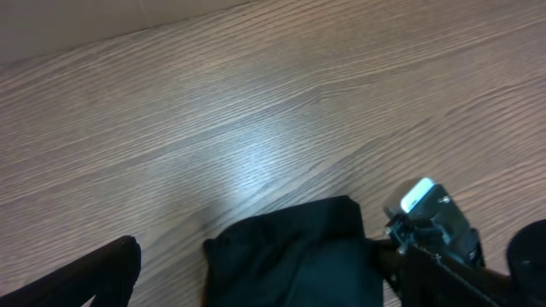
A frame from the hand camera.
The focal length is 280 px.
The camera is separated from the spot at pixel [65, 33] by 32 centimetres.
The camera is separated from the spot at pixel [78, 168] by 34 centimetres.
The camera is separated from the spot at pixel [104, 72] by 36 centimetres.
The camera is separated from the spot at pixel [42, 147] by 33 centimetres.
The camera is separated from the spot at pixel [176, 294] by 33 centimetres.
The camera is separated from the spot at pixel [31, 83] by 34 centimetres.
